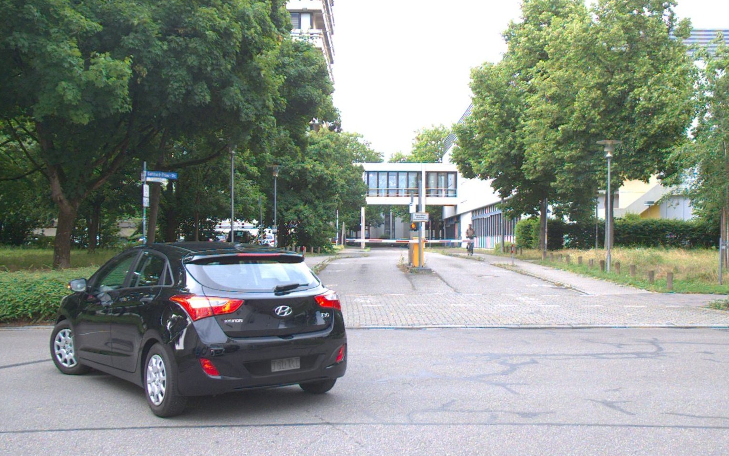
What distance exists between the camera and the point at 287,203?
1868 inches

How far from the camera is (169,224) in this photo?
4807cm

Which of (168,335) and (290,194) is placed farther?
(290,194)

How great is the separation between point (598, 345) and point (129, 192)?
3083 cm

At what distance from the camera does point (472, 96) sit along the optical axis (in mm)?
43870

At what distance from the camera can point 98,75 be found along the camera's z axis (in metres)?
17.1

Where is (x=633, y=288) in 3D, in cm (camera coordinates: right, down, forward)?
(743, 158, 2099)

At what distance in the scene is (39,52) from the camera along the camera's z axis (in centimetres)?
1755

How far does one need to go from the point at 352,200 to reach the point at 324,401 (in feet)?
159

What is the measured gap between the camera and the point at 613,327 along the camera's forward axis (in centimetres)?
1385

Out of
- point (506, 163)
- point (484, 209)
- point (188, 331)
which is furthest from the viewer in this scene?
point (484, 209)

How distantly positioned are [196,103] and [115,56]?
218 centimetres

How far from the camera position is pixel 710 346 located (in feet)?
36.2

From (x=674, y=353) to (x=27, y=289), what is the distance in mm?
11314

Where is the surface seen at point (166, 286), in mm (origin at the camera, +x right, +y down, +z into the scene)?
(-1743, 496, 6810)

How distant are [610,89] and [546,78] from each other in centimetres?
860

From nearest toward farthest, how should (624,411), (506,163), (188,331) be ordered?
(188,331)
(624,411)
(506,163)

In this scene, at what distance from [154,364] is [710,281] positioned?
61.1 feet

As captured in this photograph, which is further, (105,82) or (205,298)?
(105,82)

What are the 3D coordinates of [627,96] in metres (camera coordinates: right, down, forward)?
(11.19, -5.30, 32.41)

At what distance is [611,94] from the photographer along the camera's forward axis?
32.6 m

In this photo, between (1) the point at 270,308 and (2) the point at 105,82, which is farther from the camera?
(2) the point at 105,82

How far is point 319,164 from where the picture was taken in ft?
162
